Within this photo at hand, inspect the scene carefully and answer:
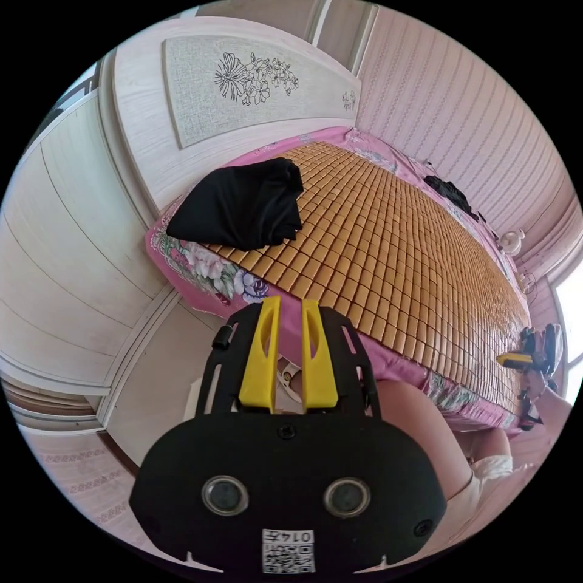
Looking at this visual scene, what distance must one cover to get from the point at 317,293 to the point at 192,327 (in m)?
0.83

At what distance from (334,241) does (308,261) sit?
3.91 inches

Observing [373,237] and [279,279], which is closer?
[279,279]

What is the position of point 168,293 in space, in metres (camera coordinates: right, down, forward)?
(-0.743, -0.023, 0.851)

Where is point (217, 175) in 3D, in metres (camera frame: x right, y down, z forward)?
(-0.222, -0.347, 0.389)

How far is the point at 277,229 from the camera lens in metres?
0.34

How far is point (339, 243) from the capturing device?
40.2cm

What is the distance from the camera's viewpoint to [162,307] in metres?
0.83

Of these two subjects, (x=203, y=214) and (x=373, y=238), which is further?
(x=373, y=238)

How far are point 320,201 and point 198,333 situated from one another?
871 mm

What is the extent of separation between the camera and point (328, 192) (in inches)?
19.83

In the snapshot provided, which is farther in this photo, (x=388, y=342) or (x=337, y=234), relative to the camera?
(x=337, y=234)

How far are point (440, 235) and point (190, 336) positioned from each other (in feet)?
4.41

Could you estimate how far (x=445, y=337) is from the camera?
0.34 meters

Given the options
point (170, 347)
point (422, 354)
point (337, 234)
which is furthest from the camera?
point (170, 347)

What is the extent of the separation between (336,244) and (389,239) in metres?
0.19

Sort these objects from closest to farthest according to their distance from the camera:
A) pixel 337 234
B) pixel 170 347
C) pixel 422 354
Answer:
1. pixel 422 354
2. pixel 337 234
3. pixel 170 347

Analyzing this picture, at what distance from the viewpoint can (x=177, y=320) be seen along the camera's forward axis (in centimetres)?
85.7

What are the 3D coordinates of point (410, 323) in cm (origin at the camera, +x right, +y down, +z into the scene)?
(26.2, 6.0, 33.5)

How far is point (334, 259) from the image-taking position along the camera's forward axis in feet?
1.23

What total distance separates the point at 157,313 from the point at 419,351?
119.7 centimetres

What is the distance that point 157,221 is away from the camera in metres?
0.38

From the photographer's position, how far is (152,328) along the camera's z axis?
78.6cm
